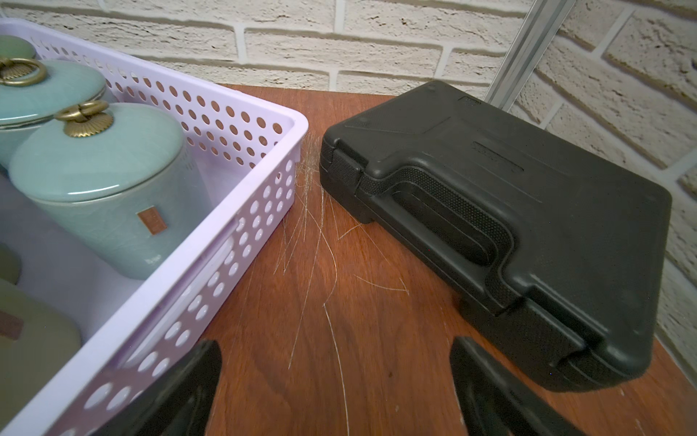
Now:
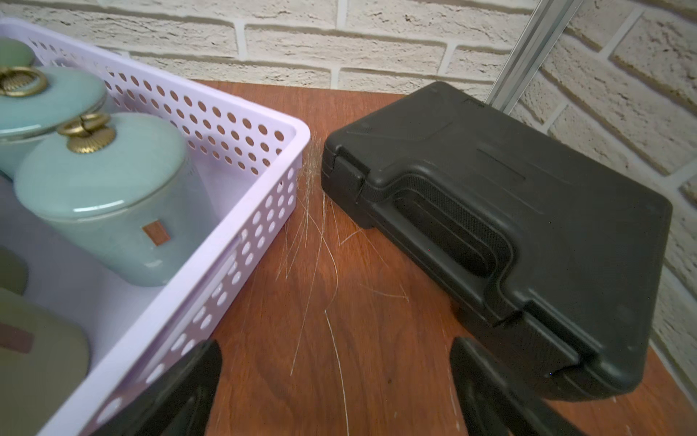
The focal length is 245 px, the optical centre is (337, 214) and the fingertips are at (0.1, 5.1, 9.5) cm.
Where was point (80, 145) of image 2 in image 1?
[77, 130]
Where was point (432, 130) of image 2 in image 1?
[430, 125]
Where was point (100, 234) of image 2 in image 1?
[94, 219]
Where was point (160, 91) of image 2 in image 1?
[159, 87]
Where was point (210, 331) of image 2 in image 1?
[206, 323]
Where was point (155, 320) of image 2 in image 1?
[146, 301]
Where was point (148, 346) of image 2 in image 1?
[138, 326]
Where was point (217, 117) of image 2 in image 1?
[216, 111]
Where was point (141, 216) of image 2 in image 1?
[136, 201]
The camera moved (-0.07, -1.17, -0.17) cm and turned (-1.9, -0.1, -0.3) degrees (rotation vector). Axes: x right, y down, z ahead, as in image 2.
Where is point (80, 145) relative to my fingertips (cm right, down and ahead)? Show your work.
Same point in image 1: (77, 130)
Lens distortion: small
With the camera's turn undone = (77, 130) rotated by (1.9, 0.1, 0.3) degrees = (75, 120)
Disparity in y = 120 - 145 = -25 px
Pixels from centre = 120 - 214 = -94 px
Depth = (focal length · move down - pixels from centre · move ahead) / disparity = (245 · (-1.17) - (-94) · (-0.17)) / (-25) = (-286.65 - 15.98) / (-25) = -302.63 / (-25) = 12.1 cm
Right of the camera ≈ -12.7 cm
Down from the camera ≈ -3.2 cm
Offset = (right, down, depth) - fingertips = (-12.7, -3.2, 12.1) - (0.1, 5.1, 9.5) = (-12.8, -8.3, 2.6) cm
If I closed now, would that point be between the fingertips? no
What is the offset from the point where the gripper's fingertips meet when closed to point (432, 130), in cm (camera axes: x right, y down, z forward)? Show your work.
Same point in image 1: (430, 125)
Lens distortion: small
With the camera's turn undone = (430, 125) rotated by (1.9, 0.1, 0.3) degrees = (432, 116)
Disparity in y = 116 - 130 = -14 px
Pixels from centre = 116 - 214 = -98 px
Depth = (focal length · move down - pixels from centre · move ahead) / disparity = (245 · (-1.17) - (-98) · (-0.17)) / (-14) = (-286.65 - 16.66) / (-14) = -303.31 / (-14) = 21.7 cm
Right of the camera ≈ 8.5 cm
Down from the camera ≈ -6.9 cm
Offset = (right, down, depth) - fingertips = (8.5, -6.9, 21.7) - (0.1, 5.1, 9.5) = (8.4, -12.0, 12.2) cm
If I closed now, would that point be between the fingertips? no
